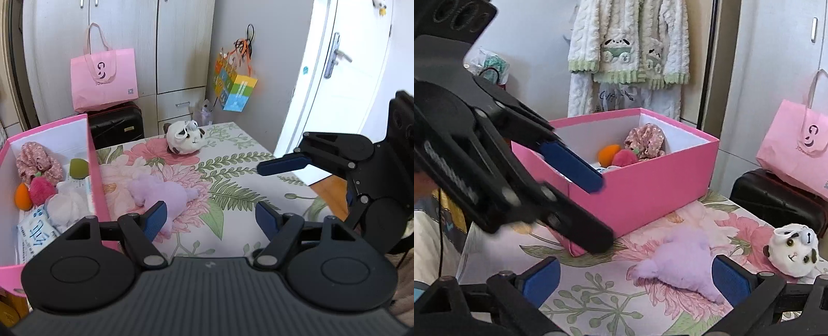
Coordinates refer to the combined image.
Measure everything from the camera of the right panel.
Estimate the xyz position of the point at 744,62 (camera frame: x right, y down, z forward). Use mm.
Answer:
(480, -431, 948)

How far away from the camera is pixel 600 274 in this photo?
1.001 ft

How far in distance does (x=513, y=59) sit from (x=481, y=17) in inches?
57.84

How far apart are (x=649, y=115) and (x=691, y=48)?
0.878 meters

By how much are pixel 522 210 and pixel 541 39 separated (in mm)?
1607

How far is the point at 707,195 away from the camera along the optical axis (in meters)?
0.485

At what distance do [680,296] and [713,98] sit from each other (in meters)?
1.166

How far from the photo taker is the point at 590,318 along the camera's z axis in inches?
9.72

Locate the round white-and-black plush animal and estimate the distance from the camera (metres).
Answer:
(792, 249), 0.281 metres

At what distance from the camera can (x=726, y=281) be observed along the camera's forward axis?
107 mm

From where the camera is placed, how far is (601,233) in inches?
5.42

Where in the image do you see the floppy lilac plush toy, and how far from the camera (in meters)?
[686,262], 0.288 meters

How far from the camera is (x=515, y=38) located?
135.8 cm

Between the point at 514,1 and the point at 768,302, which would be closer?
the point at 768,302

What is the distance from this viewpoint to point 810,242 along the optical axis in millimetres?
272

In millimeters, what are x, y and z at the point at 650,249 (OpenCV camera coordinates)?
(40, 108, 351)

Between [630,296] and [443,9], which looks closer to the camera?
[443,9]

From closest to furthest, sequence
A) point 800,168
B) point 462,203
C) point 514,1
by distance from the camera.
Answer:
point 462,203
point 800,168
point 514,1

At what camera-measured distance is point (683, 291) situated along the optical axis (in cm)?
28.7
